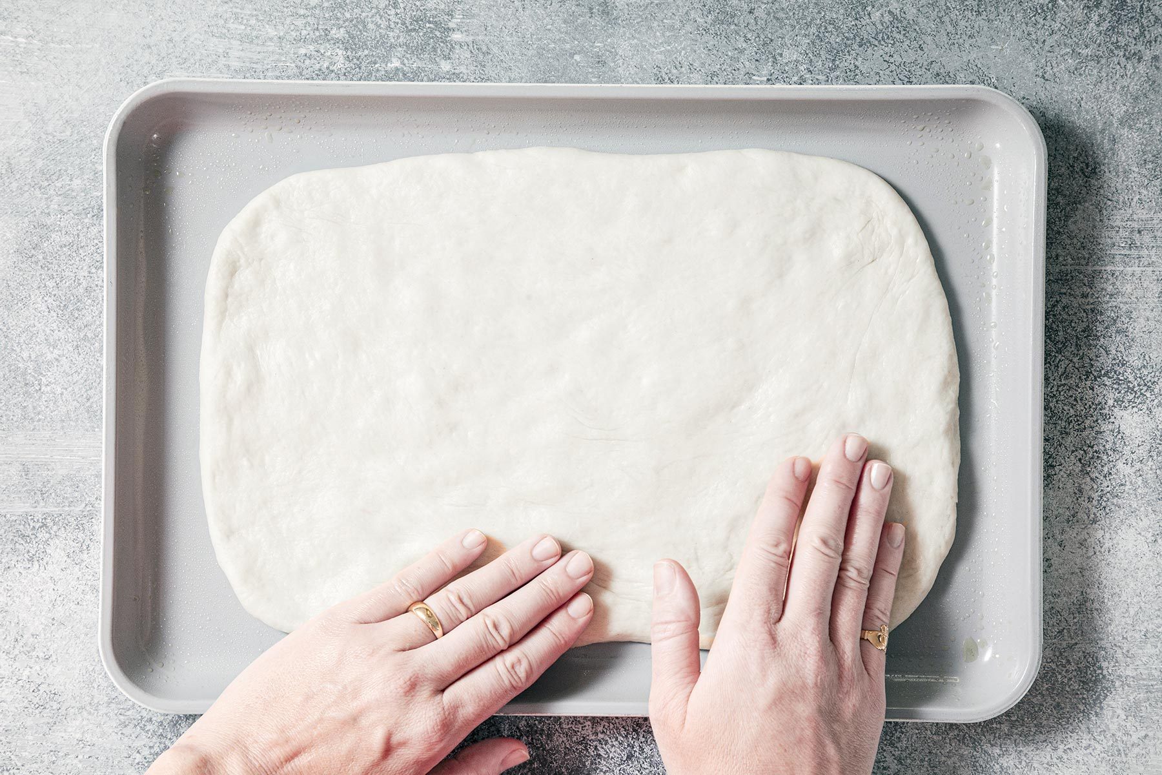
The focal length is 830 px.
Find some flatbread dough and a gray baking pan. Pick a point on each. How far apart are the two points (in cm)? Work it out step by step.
Flatbread dough: at (561, 369), depth ≈ 35.9 cm
Gray baking pan: at (379, 122), depth ≈ 37.6 cm
Difference in the image plane ≈ 13.9 cm
Depth difference = 37.6 - 35.9 = 1.7 cm
Total distance = √(difference in the image plane² + depth difference²) = √(13.9² + 1.7²) = 14.0 cm
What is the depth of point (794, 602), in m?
0.341
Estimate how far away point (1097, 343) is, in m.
0.382
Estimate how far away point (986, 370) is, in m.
0.375
